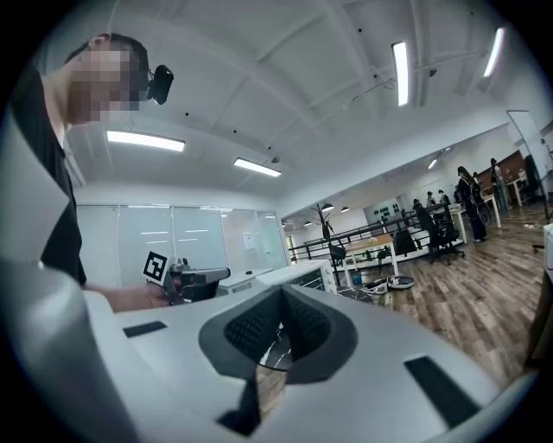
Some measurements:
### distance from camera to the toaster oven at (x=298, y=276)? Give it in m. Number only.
0.66

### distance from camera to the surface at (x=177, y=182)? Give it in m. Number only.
2.49

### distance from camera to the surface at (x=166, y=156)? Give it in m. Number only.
2.19

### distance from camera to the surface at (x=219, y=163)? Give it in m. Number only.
3.07

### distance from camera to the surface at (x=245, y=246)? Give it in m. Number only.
3.28

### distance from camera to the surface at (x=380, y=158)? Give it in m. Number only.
2.55

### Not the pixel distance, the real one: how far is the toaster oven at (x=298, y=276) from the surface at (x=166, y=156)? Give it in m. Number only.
3.54

